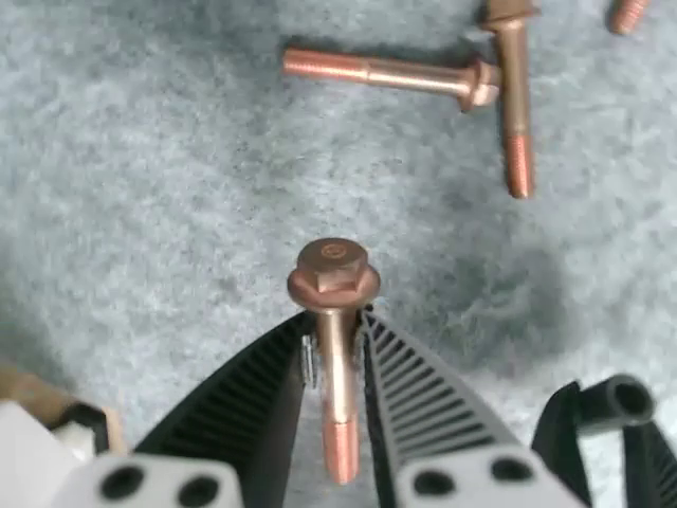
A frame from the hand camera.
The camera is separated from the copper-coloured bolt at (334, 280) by 0.108 metres.
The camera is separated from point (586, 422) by 0.182 metres.
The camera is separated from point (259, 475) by 0.086 metres.
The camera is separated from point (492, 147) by 0.188 metres.
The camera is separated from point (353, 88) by 0.174 metres.
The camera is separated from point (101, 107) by 0.166 metres.
